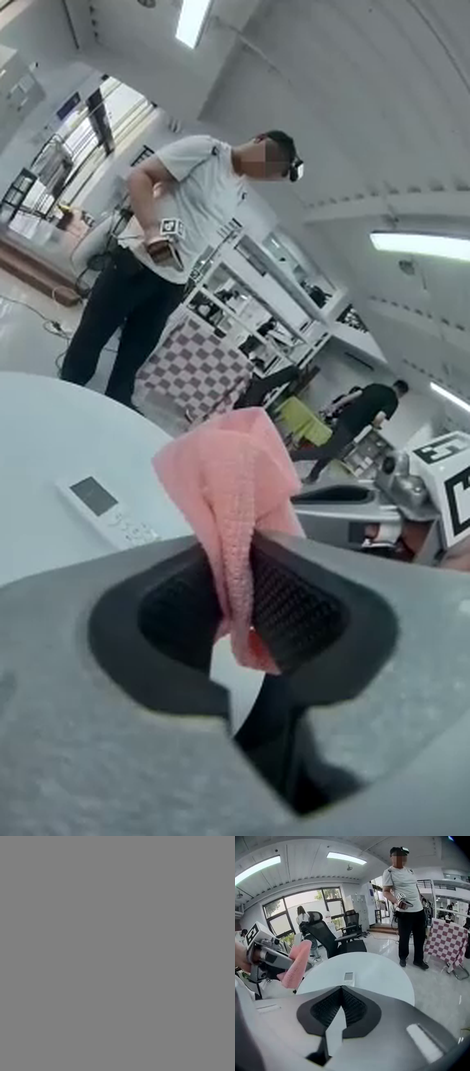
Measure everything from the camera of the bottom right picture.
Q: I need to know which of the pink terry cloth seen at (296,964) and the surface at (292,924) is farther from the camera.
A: the surface at (292,924)
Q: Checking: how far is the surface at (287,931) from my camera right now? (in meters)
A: 2.063 m
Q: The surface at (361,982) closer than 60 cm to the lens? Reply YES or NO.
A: YES
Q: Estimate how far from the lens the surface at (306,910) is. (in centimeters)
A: 227.3 cm
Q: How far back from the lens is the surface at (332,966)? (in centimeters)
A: 40.2 cm
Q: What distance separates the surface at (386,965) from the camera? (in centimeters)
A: 33.6 cm
